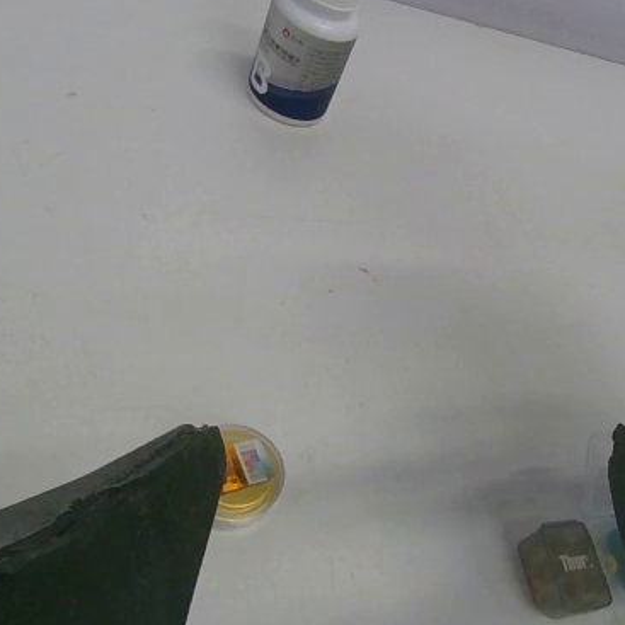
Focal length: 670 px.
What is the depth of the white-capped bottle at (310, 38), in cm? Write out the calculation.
True size ≈ 4.9 cm
Opposite edges: (264, 23), (350, 51)
Apparent size = √((350 - 264)² + (51 - 23)²) = 90 px
Depth = focal length · true size / apparent size = 670 · 4.9 / 90 = 36.5 cm
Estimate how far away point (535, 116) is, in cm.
54.9
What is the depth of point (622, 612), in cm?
31.3
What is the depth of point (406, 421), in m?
0.321
